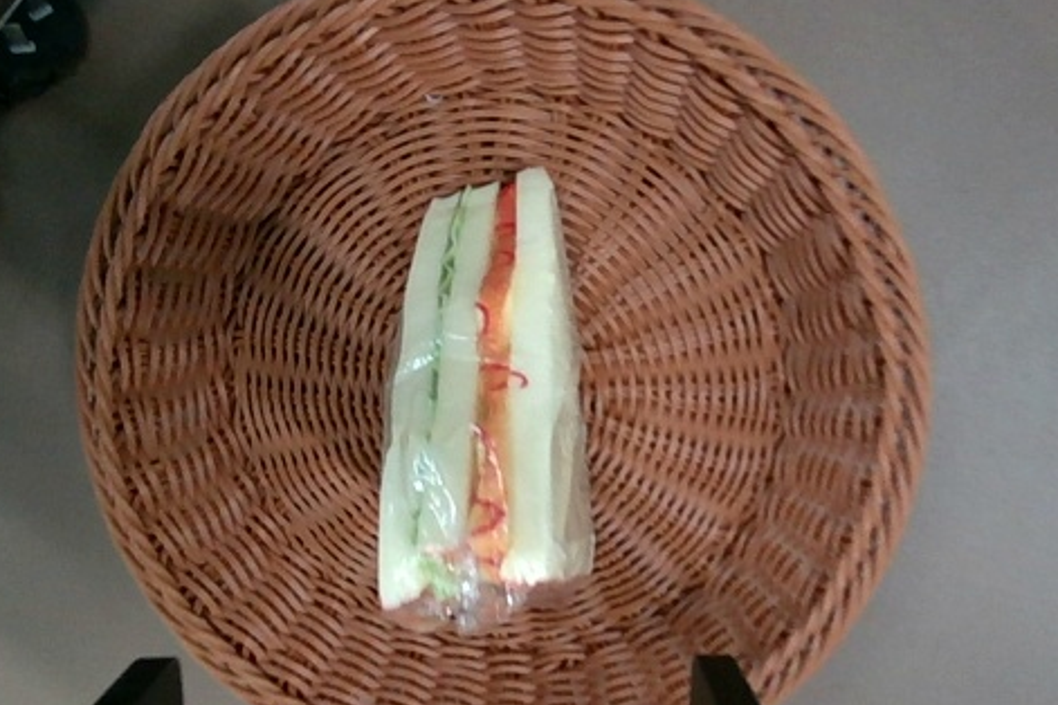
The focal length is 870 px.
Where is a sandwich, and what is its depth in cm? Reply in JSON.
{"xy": [481, 407], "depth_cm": 24.9}
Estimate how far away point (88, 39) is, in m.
0.34
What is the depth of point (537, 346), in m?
0.26
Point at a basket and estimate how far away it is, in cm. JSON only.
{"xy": [746, 272], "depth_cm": 31.9}
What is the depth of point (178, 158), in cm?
29.3
